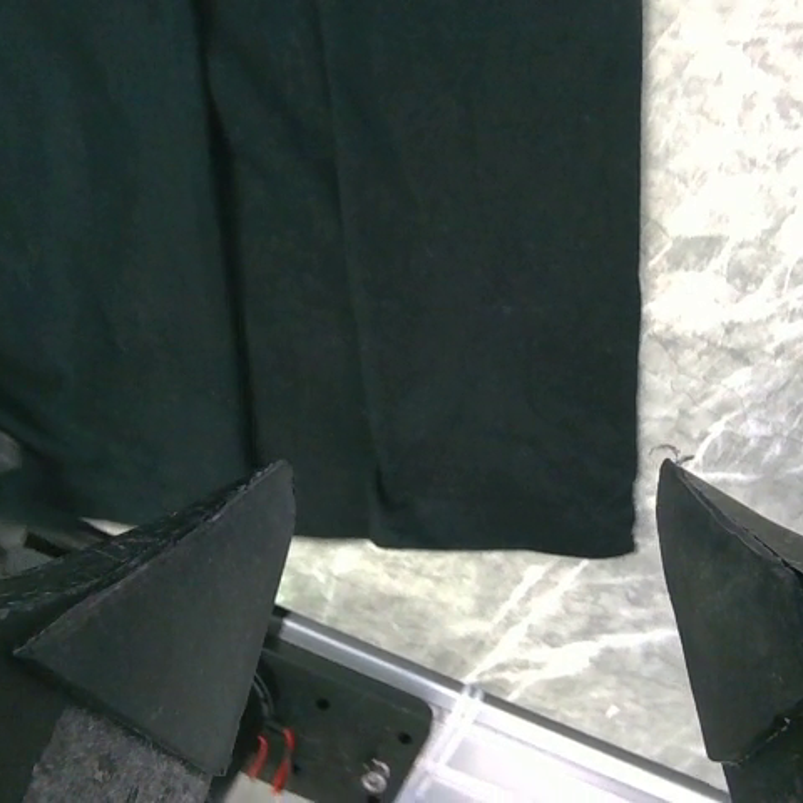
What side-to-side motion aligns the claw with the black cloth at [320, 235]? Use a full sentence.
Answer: The sideways correction needed to align the end effector with the black cloth at [320, 235] is 6.0 centimetres left.
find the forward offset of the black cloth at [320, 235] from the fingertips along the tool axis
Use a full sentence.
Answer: The forward distance from the fingertips along the gripper's axis to the black cloth at [320, 235] is 12.0 centimetres.
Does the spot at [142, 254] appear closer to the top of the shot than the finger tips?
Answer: Yes.
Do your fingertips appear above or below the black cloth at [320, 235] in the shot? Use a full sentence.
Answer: In the shot, the fingertips are below the black cloth at [320, 235].
